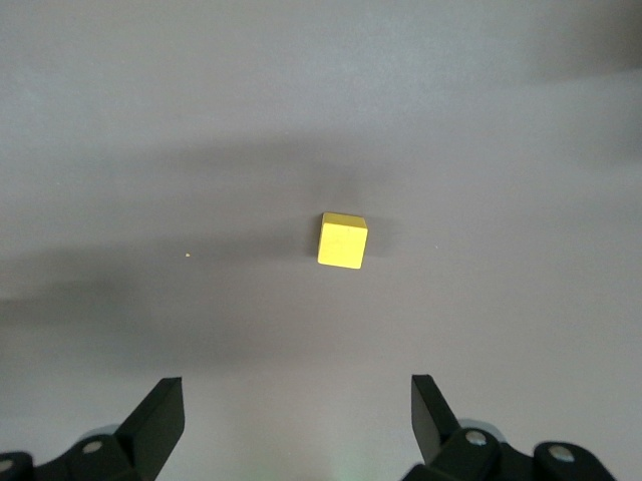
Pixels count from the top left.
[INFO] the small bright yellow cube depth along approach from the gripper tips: 271 millimetres
